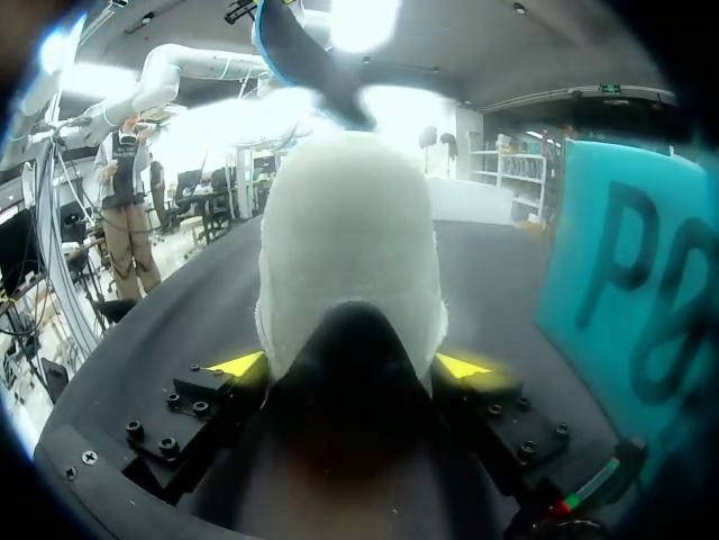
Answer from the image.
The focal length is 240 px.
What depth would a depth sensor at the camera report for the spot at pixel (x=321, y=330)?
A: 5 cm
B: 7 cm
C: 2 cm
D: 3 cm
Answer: B
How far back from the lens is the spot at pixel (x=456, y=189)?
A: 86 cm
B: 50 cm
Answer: B
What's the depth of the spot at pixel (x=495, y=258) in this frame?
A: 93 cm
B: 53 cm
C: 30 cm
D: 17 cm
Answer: C
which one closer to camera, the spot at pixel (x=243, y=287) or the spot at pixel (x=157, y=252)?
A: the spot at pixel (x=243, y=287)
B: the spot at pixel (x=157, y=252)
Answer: A
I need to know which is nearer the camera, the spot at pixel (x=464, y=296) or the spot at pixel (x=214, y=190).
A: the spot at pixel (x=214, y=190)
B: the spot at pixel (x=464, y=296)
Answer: B
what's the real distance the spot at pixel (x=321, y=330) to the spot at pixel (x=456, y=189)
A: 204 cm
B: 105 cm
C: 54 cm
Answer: C
